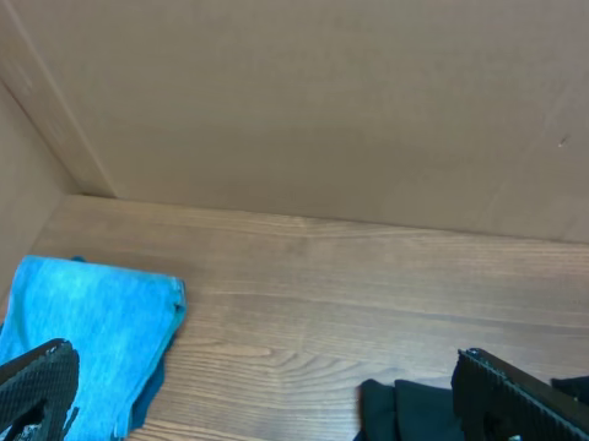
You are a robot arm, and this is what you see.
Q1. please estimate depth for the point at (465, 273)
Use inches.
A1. 26.7 inches.

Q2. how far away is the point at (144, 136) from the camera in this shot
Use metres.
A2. 0.624 metres.

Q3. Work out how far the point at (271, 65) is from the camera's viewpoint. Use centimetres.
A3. 49.6 centimetres.

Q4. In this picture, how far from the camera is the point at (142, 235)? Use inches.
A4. 28.6 inches.

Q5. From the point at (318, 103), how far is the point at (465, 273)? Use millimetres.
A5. 379 millimetres.

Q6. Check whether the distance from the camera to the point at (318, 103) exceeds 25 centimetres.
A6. Yes.

